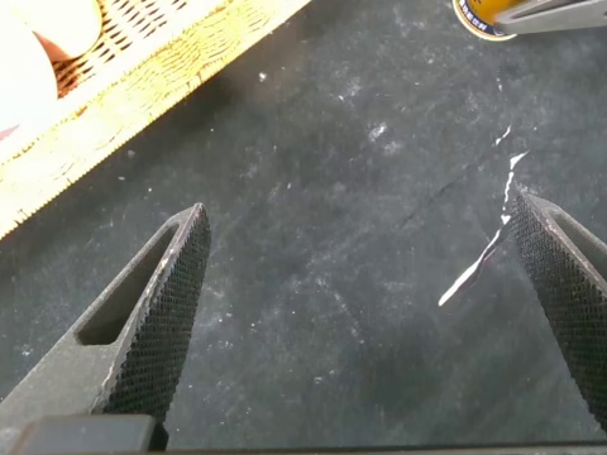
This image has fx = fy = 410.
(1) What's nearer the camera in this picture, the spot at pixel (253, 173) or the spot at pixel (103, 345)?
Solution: The spot at pixel (103, 345).
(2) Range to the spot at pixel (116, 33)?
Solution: Around 27.5 cm.
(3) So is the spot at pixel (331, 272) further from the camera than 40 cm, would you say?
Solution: No.
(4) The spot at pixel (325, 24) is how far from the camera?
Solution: Around 29.2 cm.
